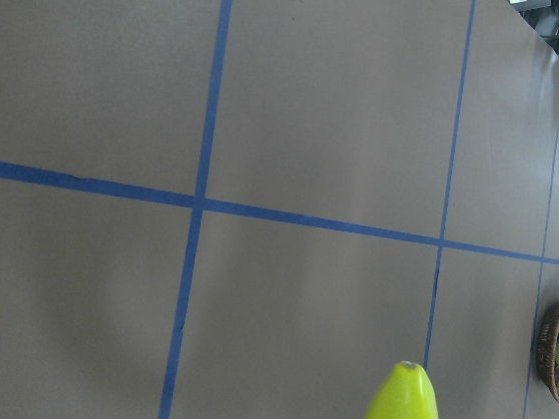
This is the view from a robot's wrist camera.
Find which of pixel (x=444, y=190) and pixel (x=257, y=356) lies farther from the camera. That's pixel (x=444, y=190).
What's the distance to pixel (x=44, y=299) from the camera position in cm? Its depth is about 31 cm.
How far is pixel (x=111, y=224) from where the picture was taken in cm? Roughly 33 cm from the viewpoint.
